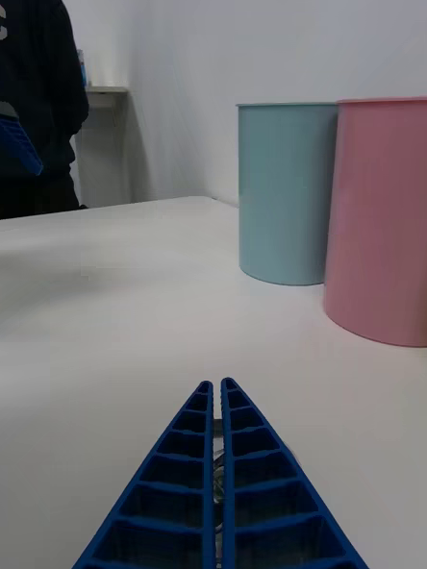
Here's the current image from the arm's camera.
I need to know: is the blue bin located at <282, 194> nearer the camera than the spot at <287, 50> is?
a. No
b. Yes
b
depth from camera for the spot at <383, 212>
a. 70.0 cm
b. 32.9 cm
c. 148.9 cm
b
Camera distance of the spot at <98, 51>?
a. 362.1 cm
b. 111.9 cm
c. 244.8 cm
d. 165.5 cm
d
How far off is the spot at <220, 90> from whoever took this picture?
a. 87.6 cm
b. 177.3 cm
a
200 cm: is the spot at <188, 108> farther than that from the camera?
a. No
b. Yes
a
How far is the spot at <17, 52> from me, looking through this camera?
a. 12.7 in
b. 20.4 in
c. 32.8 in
c
